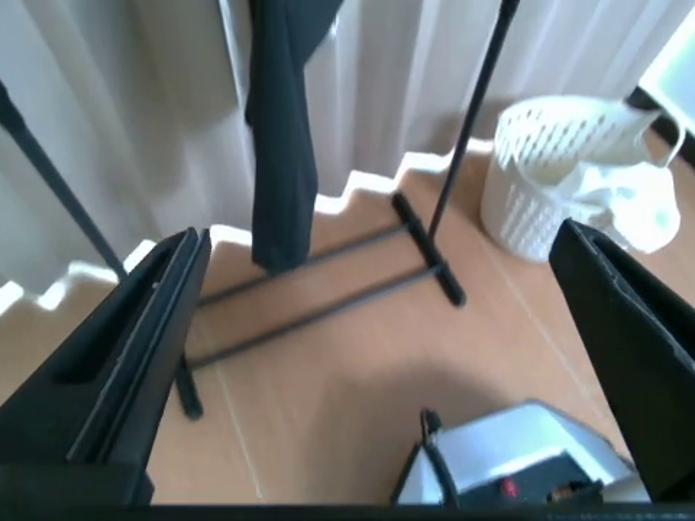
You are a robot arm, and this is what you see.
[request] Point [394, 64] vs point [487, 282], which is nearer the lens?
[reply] Point [394, 64]
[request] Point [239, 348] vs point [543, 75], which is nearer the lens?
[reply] Point [239, 348]
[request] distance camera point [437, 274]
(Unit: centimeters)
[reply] 135 cm
